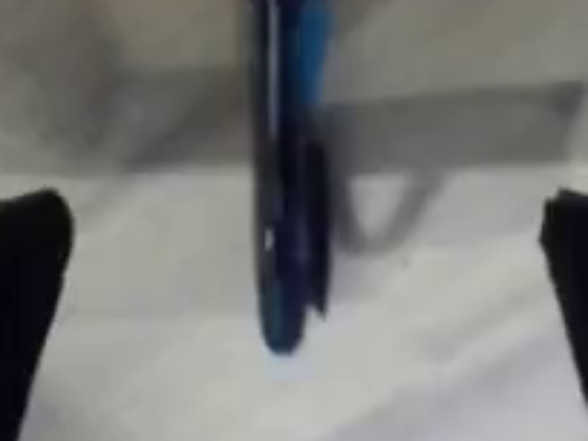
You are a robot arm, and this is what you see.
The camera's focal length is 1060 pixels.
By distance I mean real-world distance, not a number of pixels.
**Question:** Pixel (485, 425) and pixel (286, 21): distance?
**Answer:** 13.9 cm.

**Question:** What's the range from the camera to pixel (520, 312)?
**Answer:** 25.8 cm.

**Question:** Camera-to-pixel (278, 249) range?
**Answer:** 22.6 cm.

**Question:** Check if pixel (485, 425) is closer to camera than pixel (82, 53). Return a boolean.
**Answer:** False

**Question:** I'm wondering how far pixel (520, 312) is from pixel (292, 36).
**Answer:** 10.1 cm.

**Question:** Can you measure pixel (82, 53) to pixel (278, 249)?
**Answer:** 5.9 cm.

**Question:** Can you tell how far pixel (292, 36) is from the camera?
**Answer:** 19.5 cm.

